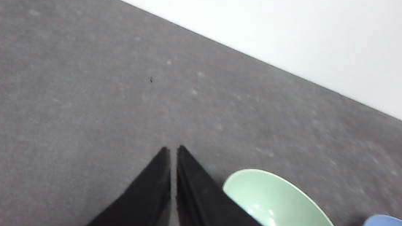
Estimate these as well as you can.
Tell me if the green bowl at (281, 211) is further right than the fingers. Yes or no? Yes
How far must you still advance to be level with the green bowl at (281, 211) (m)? 0.184
